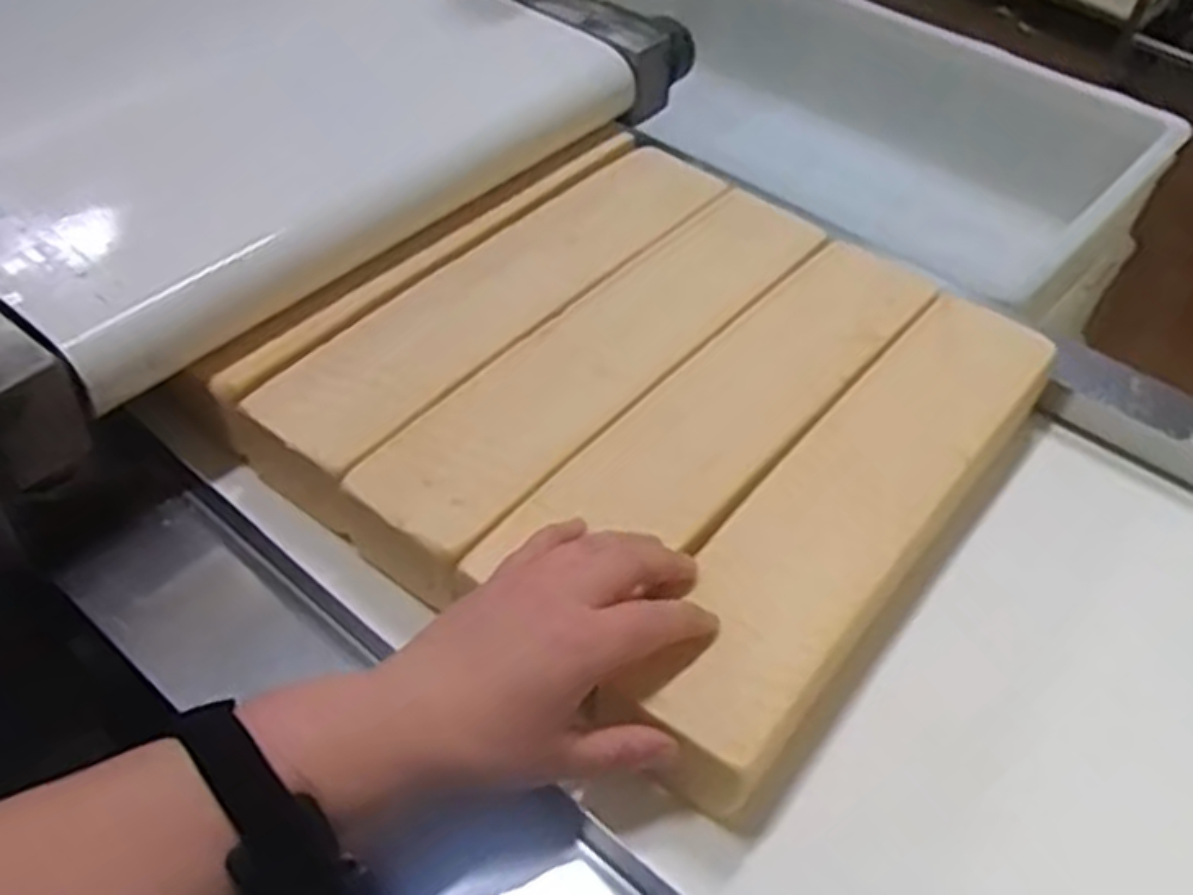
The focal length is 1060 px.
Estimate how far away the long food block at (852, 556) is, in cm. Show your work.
Edges: (1006, 317), (669, 783)
Actual span ≈ 29.6 cm
Apparent span = √((1006 − 669)² + (783 − 317)²) = 575 px
Depth = focal length × actual span ÷ apparent span = 1060 × 29.6 ÷ 575 = 54.6 cm
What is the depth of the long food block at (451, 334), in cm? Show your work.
Edges: (254, 466), (670, 154)
Actual span ≈ 31.3 cm
Apparent span = √((670 − 254)² + (466 − 154)²) = 520 px
Depth = focal length × actual span ÷ apparent span = 1060 × 31.3 ÷ 520 = 63.8 cm
